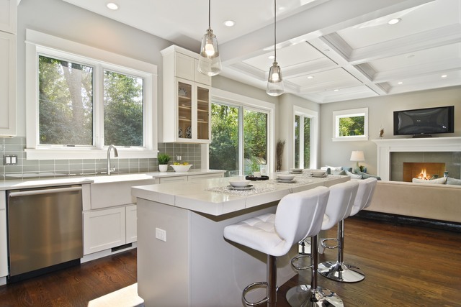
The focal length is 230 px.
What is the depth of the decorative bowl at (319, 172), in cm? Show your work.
Edge pixels: (310, 172), (326, 172)
Physical size ≈ 20.5 cm
Size in pixels = 326 − 310 = 16 px
Depth = focal length × physical size ÷ size in pixels = 230 × 20.5 ÷ 16 = 294.7 cm
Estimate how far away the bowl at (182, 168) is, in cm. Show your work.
Edge pixels: (170, 166), (192, 166)
Physical size ≈ 35.5 cm
Size in pixels = 192 − 170 = 22 px
Depth = focal length × physical size ÷ size in pixels = 230 × 35.5 ÷ 22 = 371.1 cm
